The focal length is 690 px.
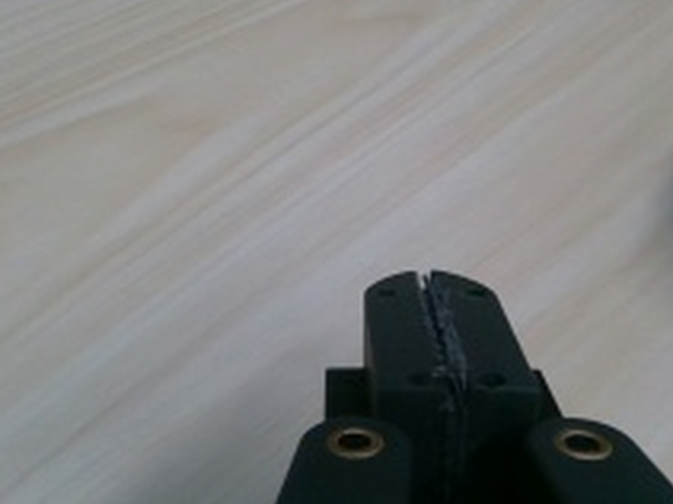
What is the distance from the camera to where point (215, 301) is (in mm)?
155

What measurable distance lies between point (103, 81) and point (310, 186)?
6.5 centimetres

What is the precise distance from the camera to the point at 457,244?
6.71 inches

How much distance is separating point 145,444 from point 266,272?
4.7 cm

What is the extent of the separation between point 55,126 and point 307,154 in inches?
2.53

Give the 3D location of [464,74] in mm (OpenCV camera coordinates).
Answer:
(38, -52, 207)

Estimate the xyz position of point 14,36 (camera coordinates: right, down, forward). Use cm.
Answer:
(-8.9, -6.0, 19.8)

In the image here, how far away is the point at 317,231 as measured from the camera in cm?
16.9

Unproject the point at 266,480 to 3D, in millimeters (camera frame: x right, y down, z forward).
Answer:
(-14, 45, 134)

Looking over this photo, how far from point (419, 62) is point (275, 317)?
9.7 cm

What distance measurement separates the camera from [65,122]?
0.594 ft

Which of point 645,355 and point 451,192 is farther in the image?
point 451,192

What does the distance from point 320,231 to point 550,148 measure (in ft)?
0.24

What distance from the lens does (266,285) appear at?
159mm

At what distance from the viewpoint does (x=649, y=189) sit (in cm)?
18.8

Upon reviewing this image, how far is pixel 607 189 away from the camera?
186mm

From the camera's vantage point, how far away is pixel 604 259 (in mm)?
172

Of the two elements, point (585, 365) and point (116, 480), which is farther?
point (585, 365)

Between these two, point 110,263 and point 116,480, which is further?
point 110,263

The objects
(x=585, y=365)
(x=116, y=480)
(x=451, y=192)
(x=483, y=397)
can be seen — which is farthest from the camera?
(x=451, y=192)

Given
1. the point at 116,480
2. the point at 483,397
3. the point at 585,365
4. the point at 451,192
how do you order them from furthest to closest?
1. the point at 451,192
2. the point at 585,365
3. the point at 116,480
4. the point at 483,397

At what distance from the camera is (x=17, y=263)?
156 millimetres

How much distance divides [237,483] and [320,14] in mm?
145
